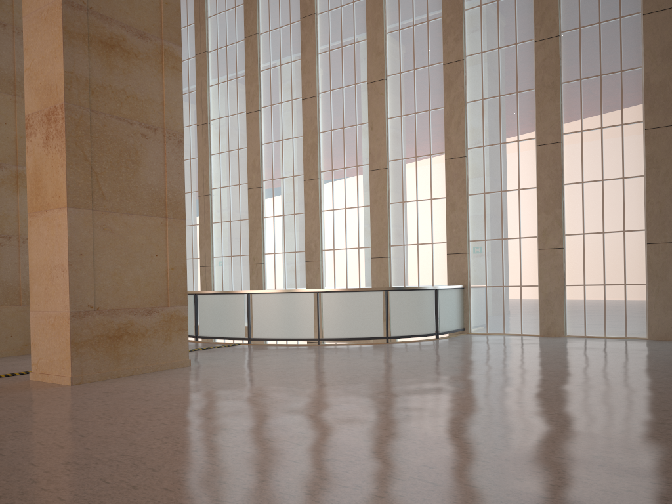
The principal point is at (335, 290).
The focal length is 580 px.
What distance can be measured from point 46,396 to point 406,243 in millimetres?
15067

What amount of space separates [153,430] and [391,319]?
11.6 metres

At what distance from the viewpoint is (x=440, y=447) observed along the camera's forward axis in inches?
260

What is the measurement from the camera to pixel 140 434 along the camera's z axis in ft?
24.5

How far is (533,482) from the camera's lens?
5.38 m

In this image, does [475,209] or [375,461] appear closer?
[375,461]

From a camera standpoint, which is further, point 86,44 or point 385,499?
point 86,44

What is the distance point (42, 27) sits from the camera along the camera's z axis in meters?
11.8

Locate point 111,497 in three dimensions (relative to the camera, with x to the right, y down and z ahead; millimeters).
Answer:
(-2026, 1866, 5234)

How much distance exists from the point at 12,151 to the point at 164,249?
7.35m

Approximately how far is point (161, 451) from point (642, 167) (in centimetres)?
1709

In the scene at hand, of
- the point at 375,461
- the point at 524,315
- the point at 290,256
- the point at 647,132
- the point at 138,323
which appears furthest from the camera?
the point at 290,256

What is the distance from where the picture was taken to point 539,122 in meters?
19.5

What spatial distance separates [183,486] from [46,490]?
128 centimetres

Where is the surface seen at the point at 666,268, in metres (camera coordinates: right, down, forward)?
(9.98, -0.66, 17.54)

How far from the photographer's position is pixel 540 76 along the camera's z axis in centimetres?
1951

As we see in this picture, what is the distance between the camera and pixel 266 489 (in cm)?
535

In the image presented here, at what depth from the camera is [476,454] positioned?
20.7ft

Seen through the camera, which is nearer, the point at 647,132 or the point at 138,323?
the point at 138,323

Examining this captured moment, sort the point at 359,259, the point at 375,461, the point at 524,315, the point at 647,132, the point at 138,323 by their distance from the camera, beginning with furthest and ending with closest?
the point at 359,259, the point at 524,315, the point at 647,132, the point at 138,323, the point at 375,461

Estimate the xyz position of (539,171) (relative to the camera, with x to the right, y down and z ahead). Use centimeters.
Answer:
(685, -400, 1960)

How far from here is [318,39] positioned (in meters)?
24.8

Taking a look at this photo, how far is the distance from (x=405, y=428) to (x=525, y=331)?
1382cm
